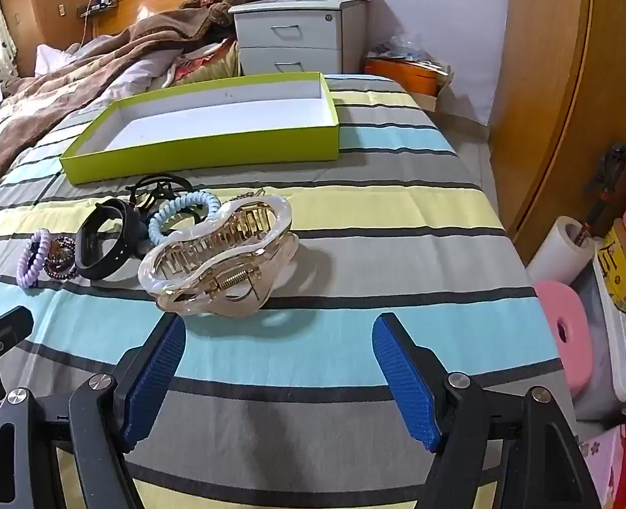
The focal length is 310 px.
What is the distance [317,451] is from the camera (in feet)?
0.390

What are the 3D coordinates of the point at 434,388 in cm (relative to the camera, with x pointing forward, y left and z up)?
(7.5, -3.4, -3.6)

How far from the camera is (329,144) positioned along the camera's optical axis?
248 mm

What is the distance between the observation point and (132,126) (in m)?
0.324

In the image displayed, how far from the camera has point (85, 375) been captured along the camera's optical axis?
0.132 meters

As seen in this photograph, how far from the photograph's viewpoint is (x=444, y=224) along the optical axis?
20.8 centimetres

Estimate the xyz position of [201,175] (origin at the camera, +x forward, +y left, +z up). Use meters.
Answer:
(0.250, 0.095, 0.068)

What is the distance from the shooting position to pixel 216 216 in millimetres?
166

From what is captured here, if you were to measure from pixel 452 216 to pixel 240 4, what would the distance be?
125.3 cm

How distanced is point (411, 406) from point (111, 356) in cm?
15.5

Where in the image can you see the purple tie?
(34, 264)

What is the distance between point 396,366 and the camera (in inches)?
3.73

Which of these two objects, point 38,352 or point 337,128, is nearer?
point 38,352

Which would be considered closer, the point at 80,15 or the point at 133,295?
the point at 133,295

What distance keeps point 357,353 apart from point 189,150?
208 mm

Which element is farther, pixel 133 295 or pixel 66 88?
pixel 66 88

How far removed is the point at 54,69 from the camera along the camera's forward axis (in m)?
1.089

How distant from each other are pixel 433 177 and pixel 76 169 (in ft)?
1.100
